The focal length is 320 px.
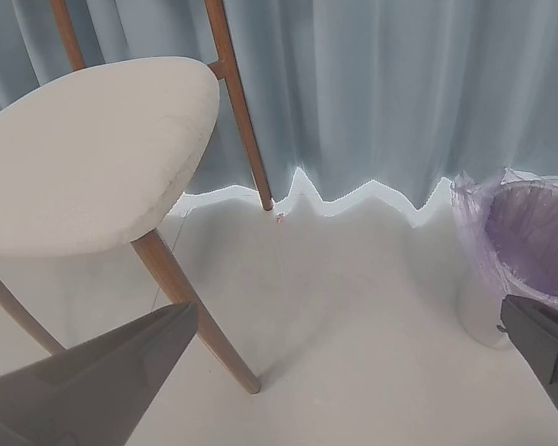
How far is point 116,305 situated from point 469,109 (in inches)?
35.02

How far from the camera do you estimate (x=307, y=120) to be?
0.667 meters

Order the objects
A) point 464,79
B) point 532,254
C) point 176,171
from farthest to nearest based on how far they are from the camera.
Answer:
point 464,79 > point 532,254 > point 176,171

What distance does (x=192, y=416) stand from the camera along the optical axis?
0.545 m

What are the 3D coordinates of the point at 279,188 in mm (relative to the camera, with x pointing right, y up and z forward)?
(0, 83, 790)

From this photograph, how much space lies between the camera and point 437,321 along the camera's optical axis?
1.882ft

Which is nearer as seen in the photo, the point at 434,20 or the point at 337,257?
the point at 434,20

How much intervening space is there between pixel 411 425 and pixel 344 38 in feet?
2.183

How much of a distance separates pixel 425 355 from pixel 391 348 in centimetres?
6.3

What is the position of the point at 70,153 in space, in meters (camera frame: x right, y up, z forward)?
(-0.212, 0.059, 0.299)

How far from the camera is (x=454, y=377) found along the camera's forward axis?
0.499 m

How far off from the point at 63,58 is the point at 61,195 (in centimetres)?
47.0

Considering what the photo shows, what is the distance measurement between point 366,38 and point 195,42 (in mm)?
337

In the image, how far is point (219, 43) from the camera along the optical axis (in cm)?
48.8

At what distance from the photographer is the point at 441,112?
1.706ft

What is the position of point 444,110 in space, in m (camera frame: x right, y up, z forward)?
(0.309, 0.206, 0.528)

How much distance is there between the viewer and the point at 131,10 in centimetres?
50.3

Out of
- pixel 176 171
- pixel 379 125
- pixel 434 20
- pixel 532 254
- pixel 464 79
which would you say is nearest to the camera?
pixel 176 171

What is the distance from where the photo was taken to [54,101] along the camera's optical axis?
40.5cm

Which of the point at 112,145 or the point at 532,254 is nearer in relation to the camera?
the point at 112,145

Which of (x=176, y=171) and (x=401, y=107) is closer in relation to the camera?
(x=176, y=171)

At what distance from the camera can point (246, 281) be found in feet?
2.336

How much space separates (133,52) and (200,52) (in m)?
0.138
